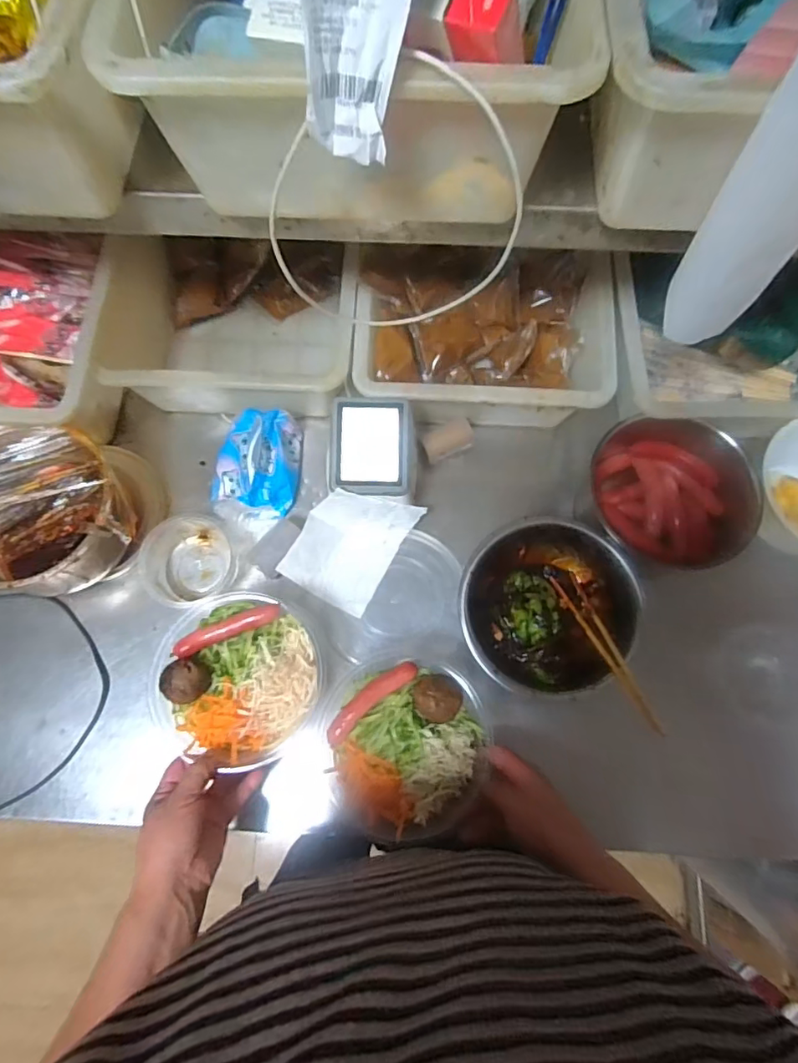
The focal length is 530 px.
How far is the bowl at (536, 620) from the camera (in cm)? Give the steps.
Edge pixels: (459, 606), (641, 606)
True size ≈ 19.4 cm
Size in the image = 641 - 459 = 182 px
Distance = focal length × true size / size in the image = 530 × 19.4 / 182 = 56.5 cm
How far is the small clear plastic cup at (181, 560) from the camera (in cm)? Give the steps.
Edge pixels: (137, 564), (237, 564)
True size ≈ 11.4 cm
Size in the image = 237 - 137 = 100 px
Distance = focal length × true size / size in the image = 530 × 11.4 / 100 = 60.4 cm
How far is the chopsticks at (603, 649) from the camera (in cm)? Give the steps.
Edge pixels: (559, 581), (652, 729)
True size ≈ 17.7 cm
Size in the image = √((652 - 559)² + (729 - 581)²) = 175 px
Distance = focal length × true size / size in the image = 530 × 17.7 / 175 = 53.6 cm
